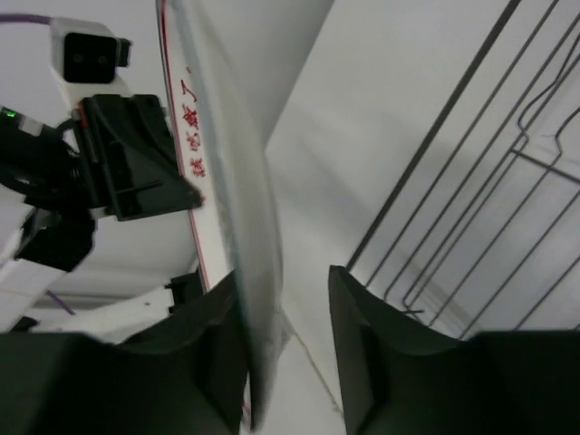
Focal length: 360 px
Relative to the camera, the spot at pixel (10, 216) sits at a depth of 68.4 cm.
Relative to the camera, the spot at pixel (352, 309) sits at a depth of 9.6 cm.
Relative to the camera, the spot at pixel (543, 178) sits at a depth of 32.2 cm.
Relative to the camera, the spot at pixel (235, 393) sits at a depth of 10.3 cm.
